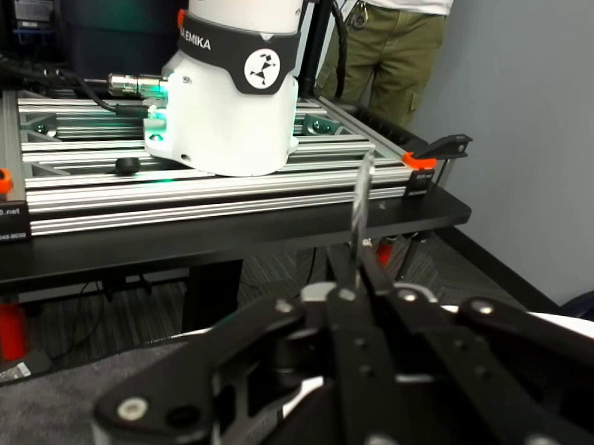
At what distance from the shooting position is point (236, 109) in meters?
0.442

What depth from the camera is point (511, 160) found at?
188.5 cm

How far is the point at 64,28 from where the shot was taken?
537 mm

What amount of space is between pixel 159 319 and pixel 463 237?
141.5 centimetres

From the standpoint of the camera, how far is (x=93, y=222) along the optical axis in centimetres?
39.9

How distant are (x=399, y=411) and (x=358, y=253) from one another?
0.279ft

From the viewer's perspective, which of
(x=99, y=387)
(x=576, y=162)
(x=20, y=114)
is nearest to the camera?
(x=99, y=387)

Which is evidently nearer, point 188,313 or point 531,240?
point 188,313

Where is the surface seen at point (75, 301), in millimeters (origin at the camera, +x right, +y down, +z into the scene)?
(-691, 246, 1372)

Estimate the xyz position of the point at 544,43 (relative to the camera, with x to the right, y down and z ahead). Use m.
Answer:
(0.899, -0.655, 1.731)

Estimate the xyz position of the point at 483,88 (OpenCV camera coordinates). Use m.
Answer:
(0.773, -0.561, 1.955)

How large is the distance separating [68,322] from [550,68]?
1.853 metres

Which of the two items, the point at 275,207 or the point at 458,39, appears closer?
the point at 275,207

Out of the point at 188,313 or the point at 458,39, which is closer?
the point at 188,313

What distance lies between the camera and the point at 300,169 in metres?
0.517

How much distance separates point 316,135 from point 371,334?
0.563 meters

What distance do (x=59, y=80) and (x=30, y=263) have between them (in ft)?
0.747

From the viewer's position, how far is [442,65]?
212.3 cm

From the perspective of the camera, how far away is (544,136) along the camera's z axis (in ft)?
5.771

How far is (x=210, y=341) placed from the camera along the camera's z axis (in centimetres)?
10.4

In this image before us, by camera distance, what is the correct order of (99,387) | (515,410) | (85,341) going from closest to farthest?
(515,410) → (99,387) → (85,341)

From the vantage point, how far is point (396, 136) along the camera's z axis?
0.694 m

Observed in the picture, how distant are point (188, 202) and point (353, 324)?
355 mm
